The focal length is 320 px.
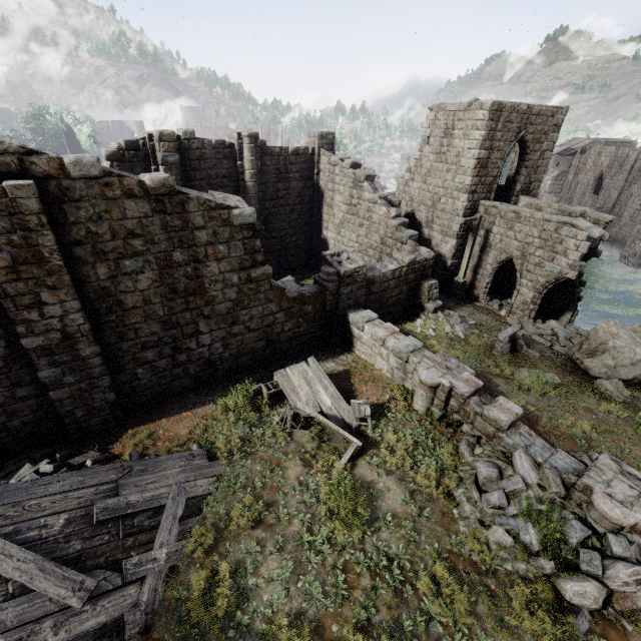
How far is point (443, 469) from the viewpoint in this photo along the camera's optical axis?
8.35m

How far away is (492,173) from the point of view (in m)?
17.3

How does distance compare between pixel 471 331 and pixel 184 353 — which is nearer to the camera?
pixel 184 353

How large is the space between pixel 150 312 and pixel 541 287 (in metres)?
17.0

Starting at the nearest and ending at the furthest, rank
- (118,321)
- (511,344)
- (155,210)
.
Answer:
(155,210) → (118,321) → (511,344)

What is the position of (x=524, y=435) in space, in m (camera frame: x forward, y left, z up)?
(8.41, -5.35, -3.01)

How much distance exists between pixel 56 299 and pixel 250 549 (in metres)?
7.03

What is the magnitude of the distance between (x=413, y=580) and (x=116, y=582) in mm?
5451

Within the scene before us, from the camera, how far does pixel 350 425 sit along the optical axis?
959cm

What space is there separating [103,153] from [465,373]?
1719 cm

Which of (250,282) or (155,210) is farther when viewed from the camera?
(250,282)

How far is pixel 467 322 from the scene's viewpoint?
1574 cm

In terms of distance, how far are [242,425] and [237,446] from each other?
0.90 meters

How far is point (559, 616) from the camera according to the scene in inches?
219

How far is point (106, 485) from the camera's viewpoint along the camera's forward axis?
687 cm

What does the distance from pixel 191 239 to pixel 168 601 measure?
802 cm

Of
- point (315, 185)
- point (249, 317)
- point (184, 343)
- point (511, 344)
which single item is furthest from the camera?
point (315, 185)

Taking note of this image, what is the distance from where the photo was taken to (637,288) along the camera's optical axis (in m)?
29.3

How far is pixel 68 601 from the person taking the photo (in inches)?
207

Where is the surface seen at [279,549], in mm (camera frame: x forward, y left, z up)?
(6641, 840, -4742)

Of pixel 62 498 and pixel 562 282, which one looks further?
pixel 562 282

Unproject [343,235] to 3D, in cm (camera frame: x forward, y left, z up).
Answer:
(1969, -138, 520)

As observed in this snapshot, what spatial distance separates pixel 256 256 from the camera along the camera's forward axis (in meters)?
10.3
